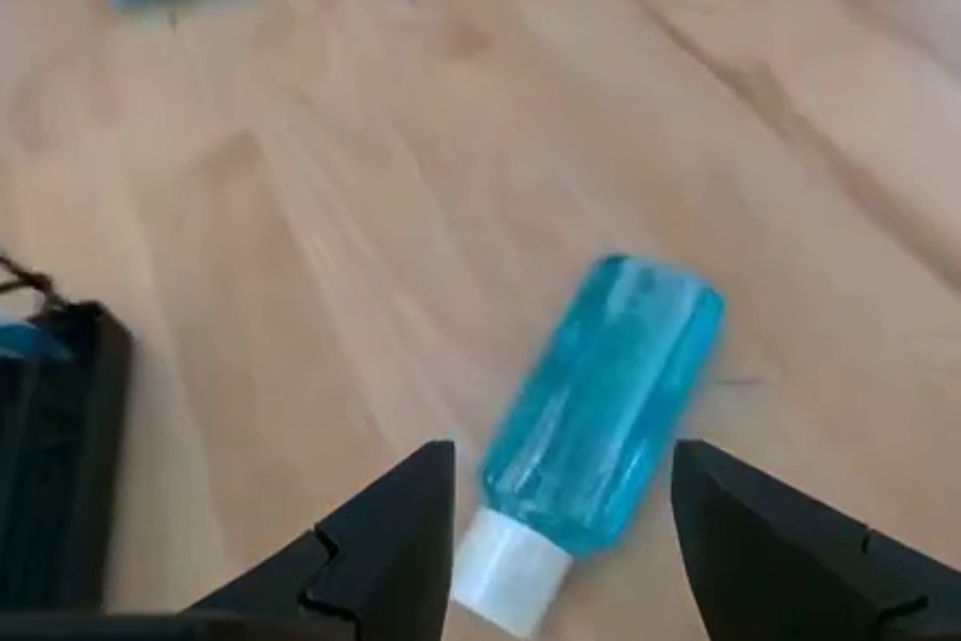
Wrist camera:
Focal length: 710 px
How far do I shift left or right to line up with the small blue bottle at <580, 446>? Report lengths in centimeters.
right: 0.8 centimeters
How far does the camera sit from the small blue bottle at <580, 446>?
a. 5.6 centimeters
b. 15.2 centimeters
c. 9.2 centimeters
b
